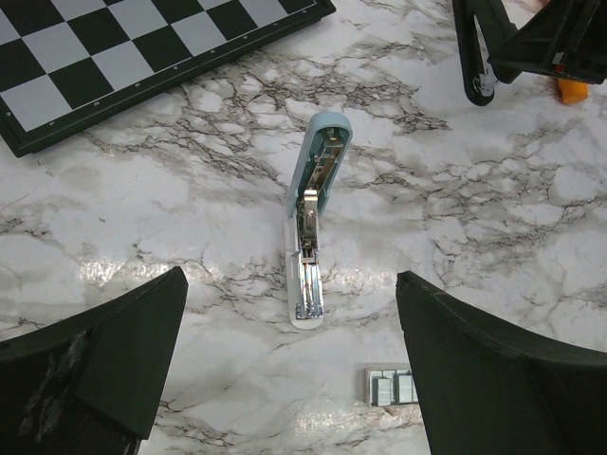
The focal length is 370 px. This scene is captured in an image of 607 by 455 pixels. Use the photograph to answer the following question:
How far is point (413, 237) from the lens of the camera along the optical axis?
1.198 feet

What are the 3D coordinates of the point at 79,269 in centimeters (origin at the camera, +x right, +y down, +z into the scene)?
(-17.4, 2.9, 28.3)

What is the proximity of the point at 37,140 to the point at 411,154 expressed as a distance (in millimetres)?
330

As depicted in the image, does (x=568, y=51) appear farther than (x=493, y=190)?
No

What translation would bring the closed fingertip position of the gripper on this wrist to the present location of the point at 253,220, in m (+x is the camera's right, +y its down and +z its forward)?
(-0.040, -0.029, 0.178)

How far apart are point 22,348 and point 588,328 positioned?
49.1 cm

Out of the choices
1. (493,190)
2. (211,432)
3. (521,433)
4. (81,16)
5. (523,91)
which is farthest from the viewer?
(523,91)

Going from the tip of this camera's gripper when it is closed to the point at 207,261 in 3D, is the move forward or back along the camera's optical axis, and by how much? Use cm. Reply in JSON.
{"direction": "forward", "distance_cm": 16.0}

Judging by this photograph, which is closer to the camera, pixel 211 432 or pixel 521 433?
pixel 521 433

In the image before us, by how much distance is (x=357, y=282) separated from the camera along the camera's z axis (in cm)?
33.9

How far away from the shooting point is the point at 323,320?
323 mm

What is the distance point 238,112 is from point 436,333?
29.6 cm

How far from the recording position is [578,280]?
40.7 centimetres

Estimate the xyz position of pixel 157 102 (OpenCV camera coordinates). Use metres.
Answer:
(-0.131, -0.115, 0.328)

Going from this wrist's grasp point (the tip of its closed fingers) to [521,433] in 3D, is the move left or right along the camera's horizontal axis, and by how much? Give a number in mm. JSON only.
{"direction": "right", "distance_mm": 46}

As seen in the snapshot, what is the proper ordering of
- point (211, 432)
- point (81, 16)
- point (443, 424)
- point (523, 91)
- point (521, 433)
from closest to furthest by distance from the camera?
1. point (521, 433)
2. point (443, 424)
3. point (211, 432)
4. point (81, 16)
5. point (523, 91)

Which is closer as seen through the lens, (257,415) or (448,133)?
(257,415)

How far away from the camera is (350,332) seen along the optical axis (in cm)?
32.8

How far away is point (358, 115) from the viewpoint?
0.38 m

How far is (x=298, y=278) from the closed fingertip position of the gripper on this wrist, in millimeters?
172

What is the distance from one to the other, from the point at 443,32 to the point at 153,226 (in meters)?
0.39

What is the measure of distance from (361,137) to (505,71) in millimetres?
170

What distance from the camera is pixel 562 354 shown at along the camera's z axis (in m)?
0.07

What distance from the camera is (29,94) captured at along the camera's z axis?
28.1 cm

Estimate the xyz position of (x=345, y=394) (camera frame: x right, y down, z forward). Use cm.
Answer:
(3.4, 13.8, 31.4)

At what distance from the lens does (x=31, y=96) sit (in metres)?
0.28

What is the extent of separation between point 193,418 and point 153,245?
138 mm
